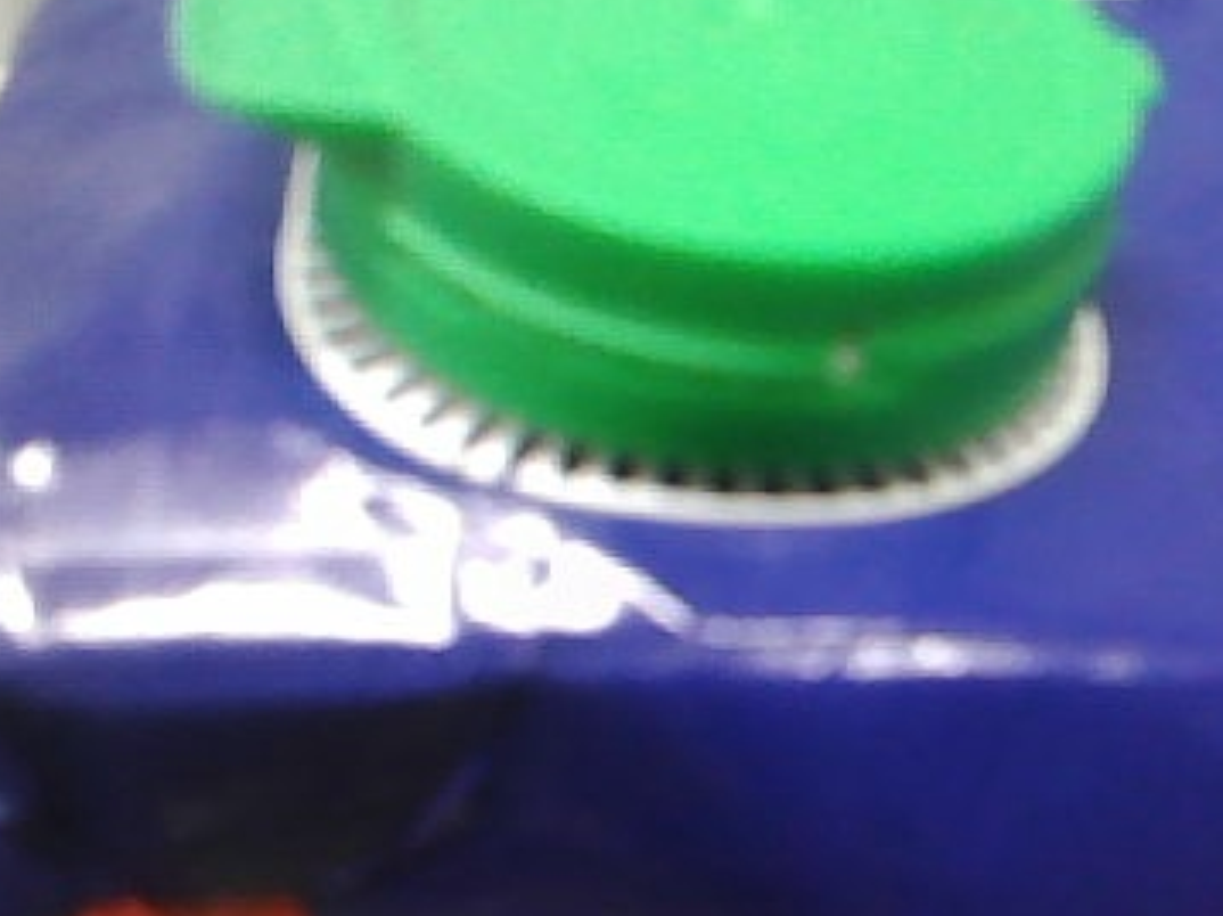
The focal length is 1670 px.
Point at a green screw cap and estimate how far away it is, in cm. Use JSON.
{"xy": [722, 162], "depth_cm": 5.1}
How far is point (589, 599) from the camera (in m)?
0.049
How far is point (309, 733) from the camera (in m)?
0.049
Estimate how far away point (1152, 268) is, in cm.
6.0
